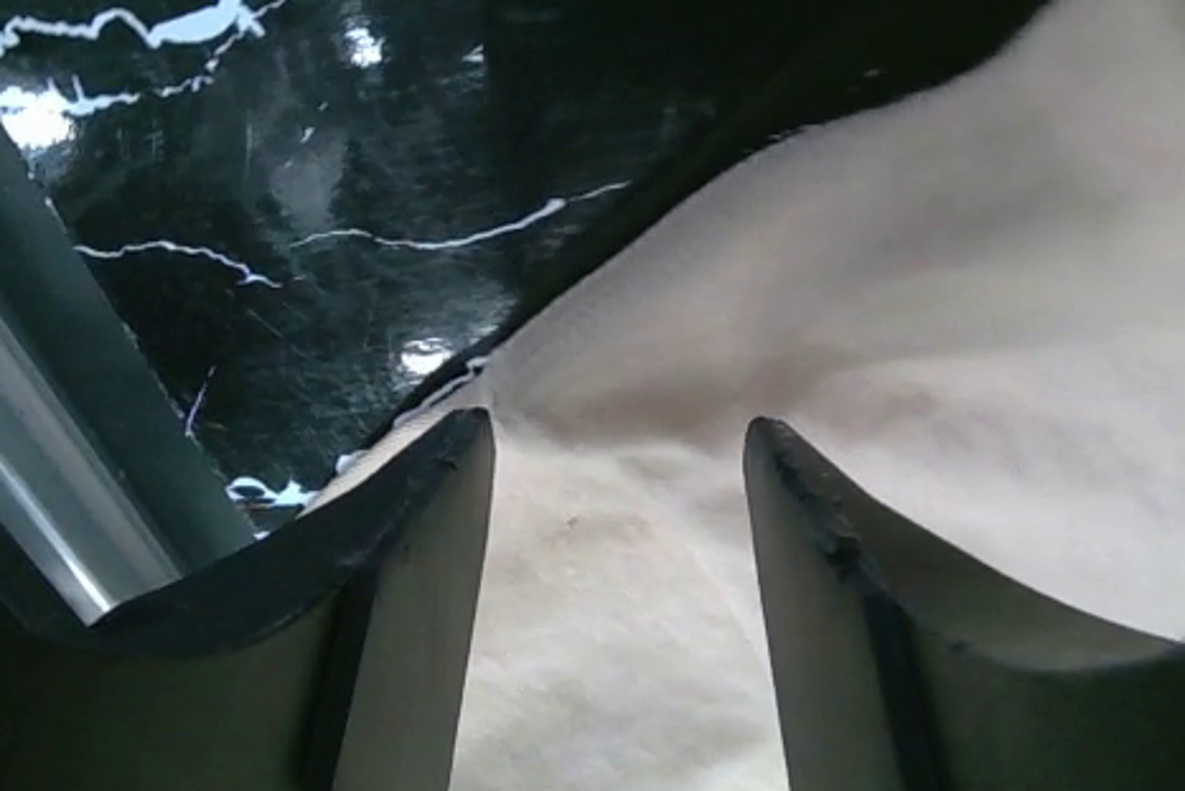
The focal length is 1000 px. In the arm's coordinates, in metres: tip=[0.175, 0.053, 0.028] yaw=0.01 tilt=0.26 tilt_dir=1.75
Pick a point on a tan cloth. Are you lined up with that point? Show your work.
Tan cloth: pixel (1097, 298)
Going straight down, the gripper lands at: (623, 369)
Error right in the image ≈ 0.072 m
Error up in the image ≈ 0.019 m
Image right, in the arm's axes = (cos(yaw), sin(yaw)) = (cos(0.01), sin(0.01)) = (1.000, 0.010)
Image up, in the arm's axes = (-sin(yaw), cos(yaw)) = (-0.010, 1.000)
Move = error right × image right + error up × image up = 0.072 × (1.000, 0.010) + 0.019 × (-0.010, 1.000) = (0.072, 0.020) m
New position = tip + move = (0.175, 0.053) + (0.072, 0.020) = (0.247, 0.073) m
Distance to move = √(0.072² + 0.020²) = 0.075 m
Lined up (within 0.02 m)? 0.075 ≥ 0.02, so no
